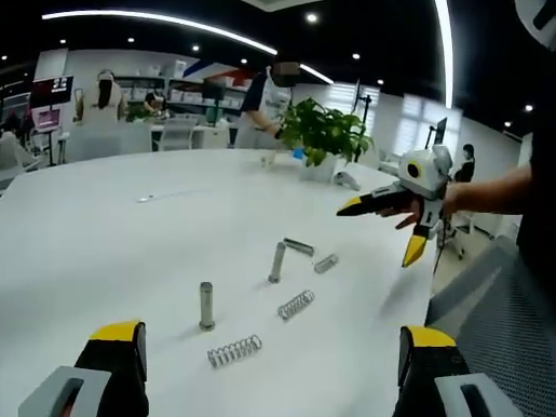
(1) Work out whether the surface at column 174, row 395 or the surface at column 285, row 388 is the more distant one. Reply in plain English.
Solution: The surface at column 285, row 388, it's more distant.
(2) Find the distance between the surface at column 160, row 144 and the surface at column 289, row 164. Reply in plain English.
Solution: roughly 2260 millimetres
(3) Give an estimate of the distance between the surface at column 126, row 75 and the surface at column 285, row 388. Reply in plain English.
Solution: The distance is about 5622 millimetres.
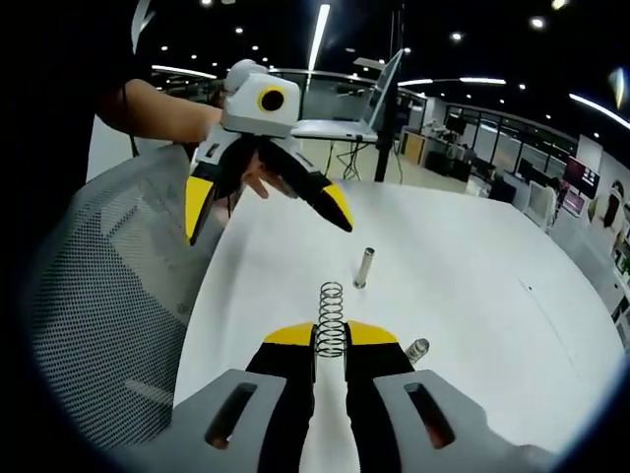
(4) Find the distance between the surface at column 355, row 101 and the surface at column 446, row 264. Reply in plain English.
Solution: roughly 5791 millimetres
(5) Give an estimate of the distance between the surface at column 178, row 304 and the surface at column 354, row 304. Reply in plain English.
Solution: The distance is about 216 millimetres.
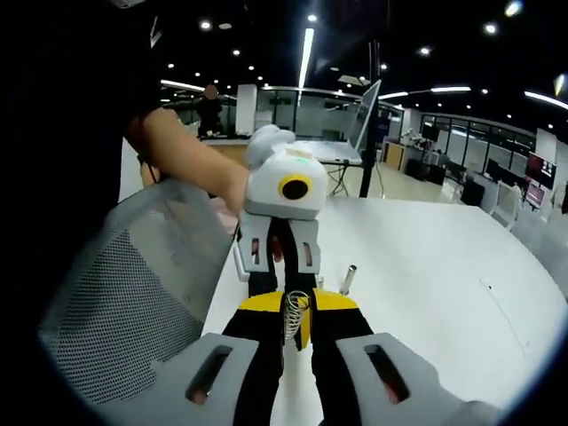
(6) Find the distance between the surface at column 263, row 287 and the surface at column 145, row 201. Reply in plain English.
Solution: roughly 208 millimetres
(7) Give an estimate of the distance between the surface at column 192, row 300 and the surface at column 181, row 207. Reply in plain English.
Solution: The distance is about 151 millimetres.
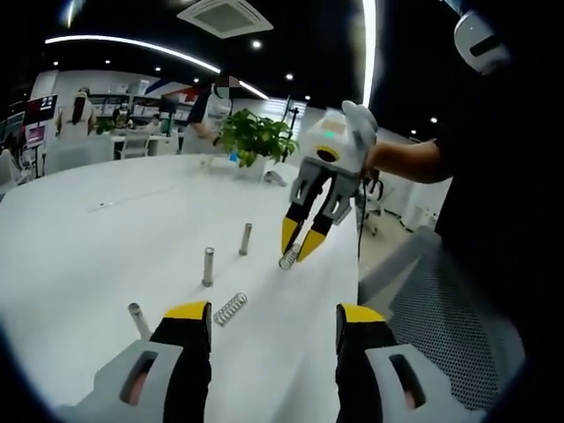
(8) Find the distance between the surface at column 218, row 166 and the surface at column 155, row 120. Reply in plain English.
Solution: roughly 4194 millimetres
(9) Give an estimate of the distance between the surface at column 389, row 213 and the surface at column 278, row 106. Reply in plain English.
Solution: The distance is about 4232 millimetres.
